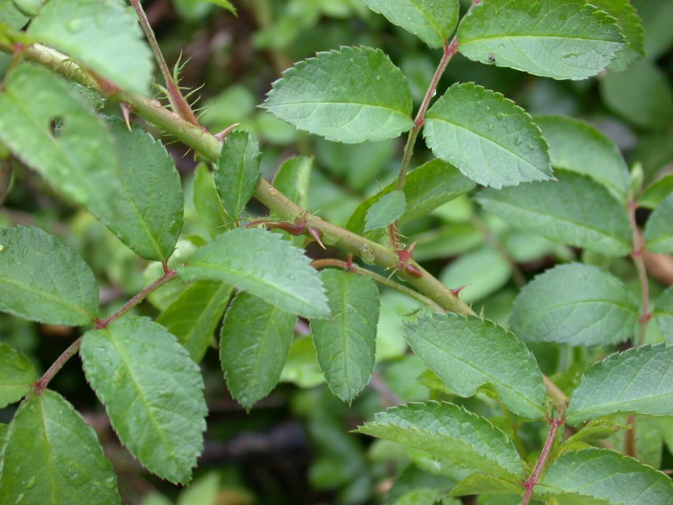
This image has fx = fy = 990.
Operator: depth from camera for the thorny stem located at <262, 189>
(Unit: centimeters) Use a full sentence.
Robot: From the look of it, the thorny stem located at <262, 189> is 18.9 centimeters from the camera.
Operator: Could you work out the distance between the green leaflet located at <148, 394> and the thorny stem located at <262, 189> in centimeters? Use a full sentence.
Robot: The distance separating the green leaflet located at <148, 394> and the thorny stem located at <262, 189> is roughly 4.5 centimeters.
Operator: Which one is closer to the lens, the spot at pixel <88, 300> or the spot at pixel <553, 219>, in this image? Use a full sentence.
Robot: Between the spot at pixel <88, 300> and the spot at pixel <553, 219>, the one closer to the camera is the spot at pixel <88, 300>.
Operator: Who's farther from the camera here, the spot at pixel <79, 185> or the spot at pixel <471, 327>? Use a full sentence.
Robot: In this photo, of the spot at pixel <79, 185> and the spot at pixel <471, 327>, the more distant one is the spot at pixel <471, 327>.
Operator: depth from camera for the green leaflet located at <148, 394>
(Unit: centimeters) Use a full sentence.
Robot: Along the camera's viewing axis, the green leaflet located at <148, 394> is 17.2 centimeters out.
